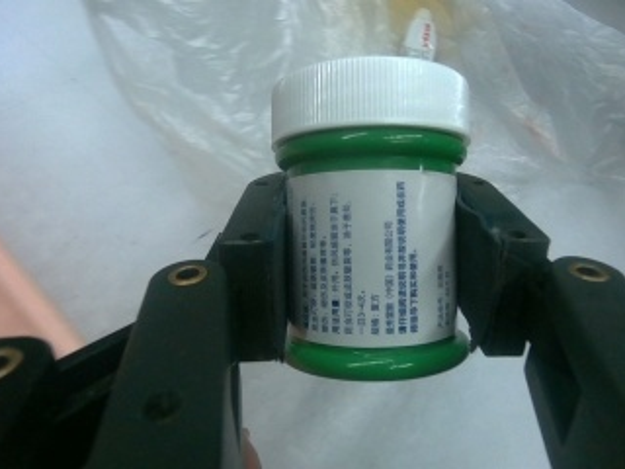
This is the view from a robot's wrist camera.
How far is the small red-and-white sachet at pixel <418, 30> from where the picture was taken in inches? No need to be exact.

11 in

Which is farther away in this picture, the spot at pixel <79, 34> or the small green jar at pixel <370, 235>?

The spot at pixel <79, 34>

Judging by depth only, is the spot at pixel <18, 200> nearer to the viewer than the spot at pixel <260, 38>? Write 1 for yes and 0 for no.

1

